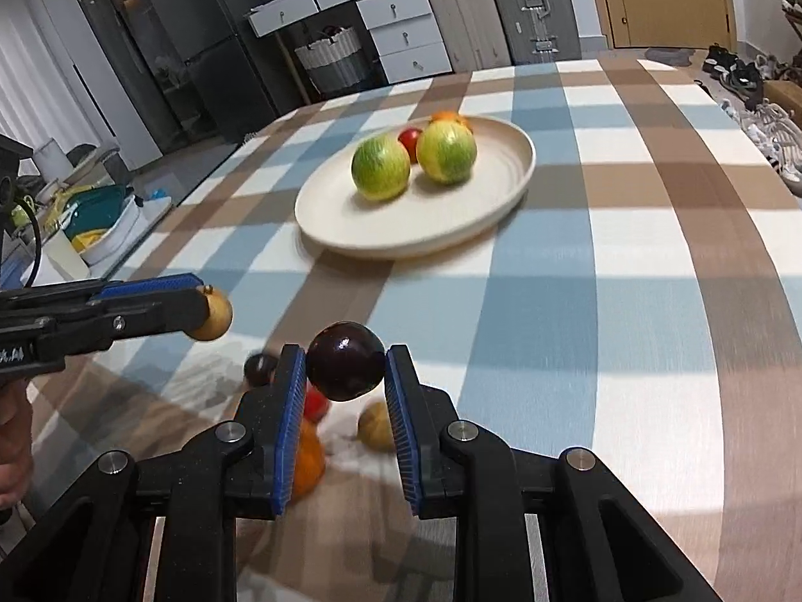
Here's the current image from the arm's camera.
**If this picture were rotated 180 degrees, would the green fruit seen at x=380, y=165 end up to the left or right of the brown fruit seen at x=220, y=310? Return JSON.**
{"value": "left"}

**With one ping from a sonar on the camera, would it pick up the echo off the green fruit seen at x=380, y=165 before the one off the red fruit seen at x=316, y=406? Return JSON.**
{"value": "no"}

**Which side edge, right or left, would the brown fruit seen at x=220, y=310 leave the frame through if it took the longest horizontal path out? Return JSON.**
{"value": "right"}

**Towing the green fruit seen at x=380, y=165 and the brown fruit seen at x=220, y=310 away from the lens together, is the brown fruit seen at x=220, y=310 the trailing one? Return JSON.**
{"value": "yes"}

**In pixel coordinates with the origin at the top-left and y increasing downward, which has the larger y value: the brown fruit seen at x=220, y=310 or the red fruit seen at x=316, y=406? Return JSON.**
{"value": "the red fruit"}

